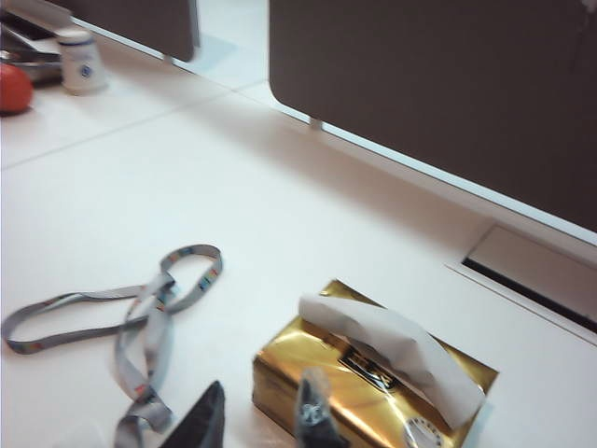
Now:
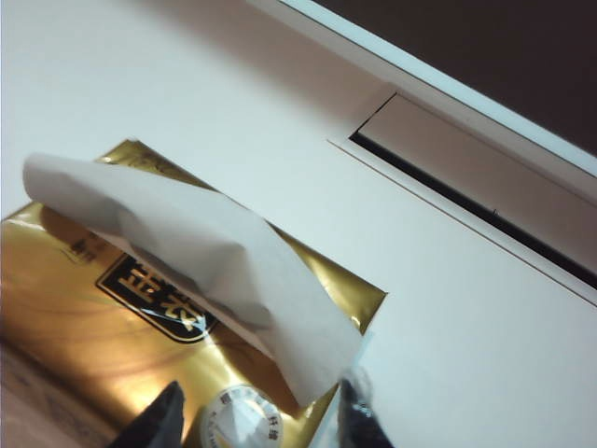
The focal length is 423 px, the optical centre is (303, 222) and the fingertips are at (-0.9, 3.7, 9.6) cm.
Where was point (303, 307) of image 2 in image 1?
[449, 374]
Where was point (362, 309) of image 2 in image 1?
[483, 380]
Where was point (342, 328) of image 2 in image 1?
[472, 386]
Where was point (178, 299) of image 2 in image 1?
[378, 369]
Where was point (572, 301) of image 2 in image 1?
out of view
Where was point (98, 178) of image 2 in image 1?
[340, 306]
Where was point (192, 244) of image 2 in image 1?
[388, 339]
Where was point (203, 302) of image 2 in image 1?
[391, 372]
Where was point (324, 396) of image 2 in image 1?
[465, 425]
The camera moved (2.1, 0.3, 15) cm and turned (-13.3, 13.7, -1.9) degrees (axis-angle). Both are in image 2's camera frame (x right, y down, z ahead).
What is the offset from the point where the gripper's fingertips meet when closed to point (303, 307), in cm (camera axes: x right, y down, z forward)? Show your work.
In image 1: (449, 374)
Lens distortion: small
With the camera's turn undone = (449, 374) rotated by (13.3, -13.7, 1.9) degrees = (335, 268)
Disparity in y = 268 − 307 = -39 px
Pixels from centre = 268 − 222 = 46 px
Depth = (focal length × move down − pixels from centre × move ahead) ÷ disparity = (423 × 0.3 − 46 × 15) ÷ (-39) = (126.9 − 690) ÷ (-39) = -563.1 ÷ (-39) = 14.4 cm
Right of the camera = (x − centre x) × depth ÷ focal length = (303 − 303) × 14.4 ÷ 423 = 0.0 cm
Down from the camera = (y − centre y) × depth ÷ focal length = (307 − 222) × 14.4 ÷ 423 = 2.9 cm
From the fingertips = (right, down, depth) − fingertips = (0.0, 2.9, 14.4) − (-0.9, 3.7, 9.6) = (0.9, -0.8, 4.8) cm
Between the fingers? no
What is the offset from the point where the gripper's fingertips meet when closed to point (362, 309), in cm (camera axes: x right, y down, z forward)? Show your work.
In image 1: (483, 380)
Lens distortion: small
With the camera's turn undone = (483, 380) rotated by (13.3, -13.7, 1.9) degrees = (363, 272)
Disparity in y = 272 − 309 = -37 px
Pixels from centre = 272 − 222 = 50 px
Depth = (focal length × move down − pixels from centre × move ahead) ÷ disparity = (423 × 0.3 − 50 × 15) ÷ (-37) = (126.9 − 750) ÷ (-37) = -623.1 ÷ (-37) = 16.8 cm
Right of the camera = (x − centre x) × depth ÷ focal length = (362 − 303) × 16.8 ÷ 423 = 2.3 cm
Down from the camera = (y − centre y) × depth ÷ focal length = (309 − 222) × 16.8 ÷ 423 = 3.5 cm
From the fingertips = (right, down, depth) − fingertips = (2.3, 3.5, 16.8) − (-0.9, 3.7, 9.6) = (3.2, -0.2, 7.2) cm
Between the fingers? no
